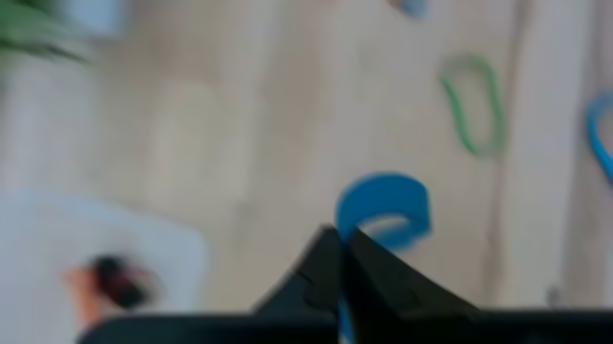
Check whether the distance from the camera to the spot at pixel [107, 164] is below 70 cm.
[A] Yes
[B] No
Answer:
A
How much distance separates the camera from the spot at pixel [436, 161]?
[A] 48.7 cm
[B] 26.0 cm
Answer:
B
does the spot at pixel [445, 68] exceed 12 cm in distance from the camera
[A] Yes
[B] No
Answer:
A
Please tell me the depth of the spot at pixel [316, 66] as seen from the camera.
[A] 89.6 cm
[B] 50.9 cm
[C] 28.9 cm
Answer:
C
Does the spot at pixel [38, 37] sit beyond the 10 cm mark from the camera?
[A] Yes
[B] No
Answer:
A
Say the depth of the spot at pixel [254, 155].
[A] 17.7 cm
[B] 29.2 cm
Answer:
B
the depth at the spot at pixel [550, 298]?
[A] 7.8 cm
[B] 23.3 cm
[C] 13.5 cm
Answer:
B
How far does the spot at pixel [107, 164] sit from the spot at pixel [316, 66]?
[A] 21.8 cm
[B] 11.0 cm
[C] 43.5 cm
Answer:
A
